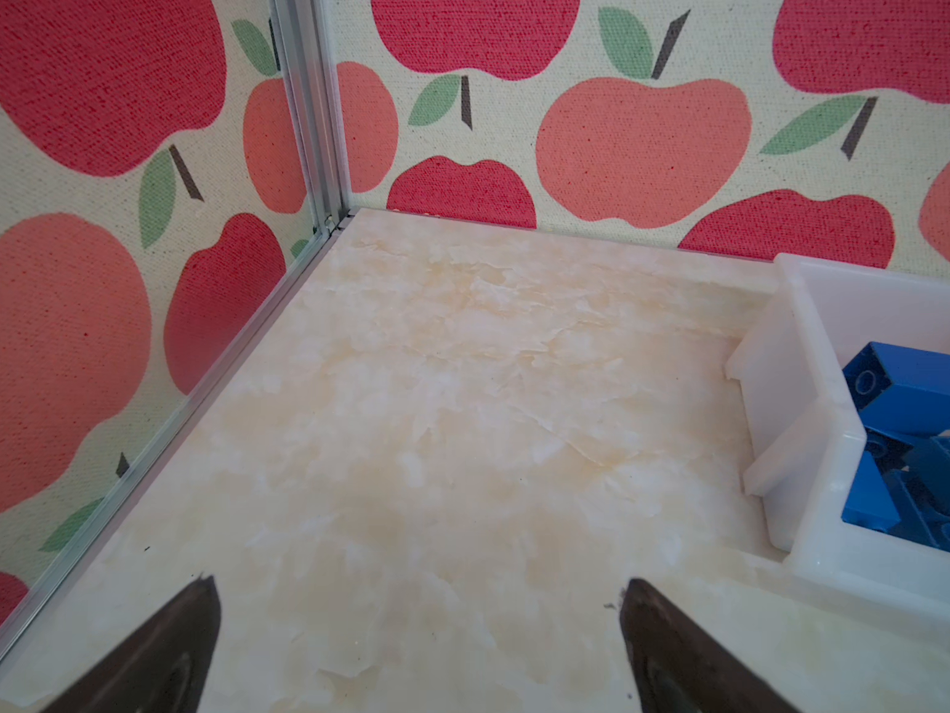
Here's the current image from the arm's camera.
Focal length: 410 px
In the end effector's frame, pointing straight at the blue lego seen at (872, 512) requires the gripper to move down.
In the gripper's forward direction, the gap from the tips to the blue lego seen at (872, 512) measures 87 mm.
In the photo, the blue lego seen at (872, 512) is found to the right of the gripper.
